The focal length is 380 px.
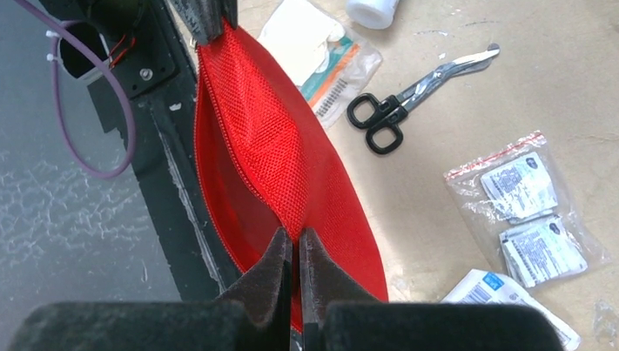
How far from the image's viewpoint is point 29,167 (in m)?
0.46

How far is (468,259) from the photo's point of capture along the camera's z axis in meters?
0.34

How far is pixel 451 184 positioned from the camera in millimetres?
350

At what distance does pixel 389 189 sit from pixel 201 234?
20.2 cm

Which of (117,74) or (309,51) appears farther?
(117,74)

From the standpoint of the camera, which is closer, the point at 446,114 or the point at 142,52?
the point at 446,114

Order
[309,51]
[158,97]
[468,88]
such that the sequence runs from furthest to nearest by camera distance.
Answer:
[158,97], [309,51], [468,88]

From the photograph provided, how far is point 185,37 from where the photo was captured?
0.43 meters

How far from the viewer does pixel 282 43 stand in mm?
394

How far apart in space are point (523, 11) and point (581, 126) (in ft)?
0.38

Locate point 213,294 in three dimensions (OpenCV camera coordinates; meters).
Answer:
(-0.101, 0.126, 0.390)

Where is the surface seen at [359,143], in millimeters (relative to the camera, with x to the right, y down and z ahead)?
(49, -31, 376)

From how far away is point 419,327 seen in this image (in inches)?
1.30

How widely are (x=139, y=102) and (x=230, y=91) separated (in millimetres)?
341

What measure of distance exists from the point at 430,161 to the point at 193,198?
248 mm

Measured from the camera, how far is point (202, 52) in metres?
0.14

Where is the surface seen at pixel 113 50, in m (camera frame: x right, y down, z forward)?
(-0.228, -0.146, 0.440)

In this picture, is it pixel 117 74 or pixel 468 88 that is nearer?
pixel 468 88

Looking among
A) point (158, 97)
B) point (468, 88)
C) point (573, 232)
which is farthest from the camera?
point (158, 97)

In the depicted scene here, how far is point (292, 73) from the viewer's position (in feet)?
1.29

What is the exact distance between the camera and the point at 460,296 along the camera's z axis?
32.5 cm

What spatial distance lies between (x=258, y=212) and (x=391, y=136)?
0.706ft

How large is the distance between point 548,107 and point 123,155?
1.438 feet
